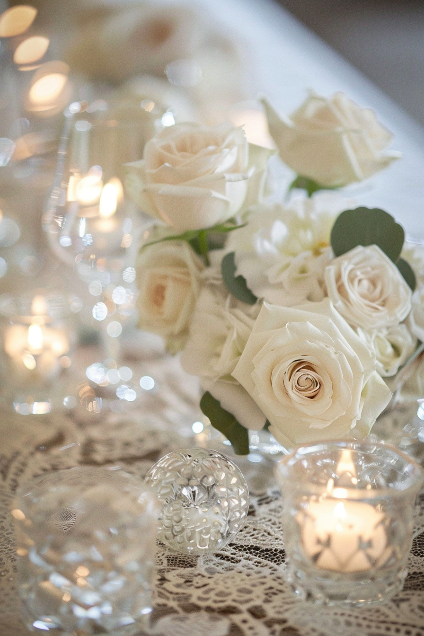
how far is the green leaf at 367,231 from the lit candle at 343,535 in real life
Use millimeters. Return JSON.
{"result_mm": 186}

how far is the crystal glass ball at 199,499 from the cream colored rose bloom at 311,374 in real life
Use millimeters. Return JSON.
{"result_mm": 85}

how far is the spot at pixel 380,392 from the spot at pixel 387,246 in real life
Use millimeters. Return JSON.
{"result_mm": 92}

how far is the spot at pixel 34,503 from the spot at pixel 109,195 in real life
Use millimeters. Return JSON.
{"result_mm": 286}

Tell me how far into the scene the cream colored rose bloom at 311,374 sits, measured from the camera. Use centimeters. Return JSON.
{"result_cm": 47.1}

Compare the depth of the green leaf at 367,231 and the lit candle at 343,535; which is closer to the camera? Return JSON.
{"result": "lit candle"}

